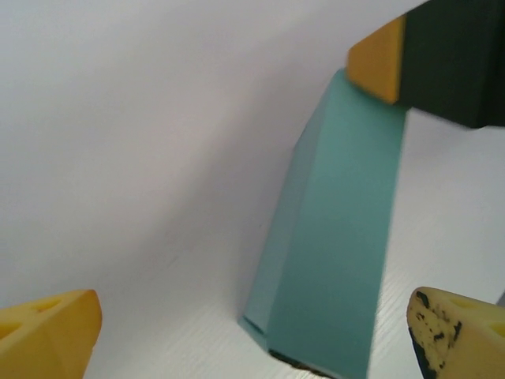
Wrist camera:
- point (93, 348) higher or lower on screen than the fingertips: lower
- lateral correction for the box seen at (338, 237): right 39 mm
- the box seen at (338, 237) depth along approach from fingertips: 51 mm
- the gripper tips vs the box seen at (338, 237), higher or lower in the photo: lower
